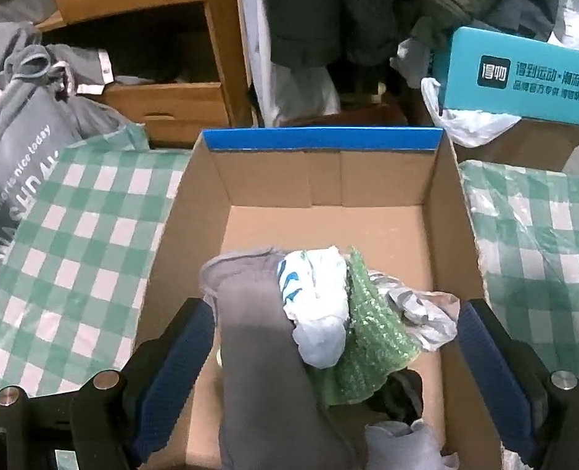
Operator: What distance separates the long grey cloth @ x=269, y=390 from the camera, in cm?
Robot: 23.3 centimeters.
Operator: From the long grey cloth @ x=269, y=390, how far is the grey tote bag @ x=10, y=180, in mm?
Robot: Just about 479 millimeters.
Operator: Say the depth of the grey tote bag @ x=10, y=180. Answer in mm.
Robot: About 439 millimeters.
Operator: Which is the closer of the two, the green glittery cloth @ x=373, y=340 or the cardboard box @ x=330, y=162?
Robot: The green glittery cloth is nearer the lens.
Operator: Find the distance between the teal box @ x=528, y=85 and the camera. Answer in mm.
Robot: I'd estimate 479 millimeters.
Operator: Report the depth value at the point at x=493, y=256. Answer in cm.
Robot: About 33.4 centimeters.
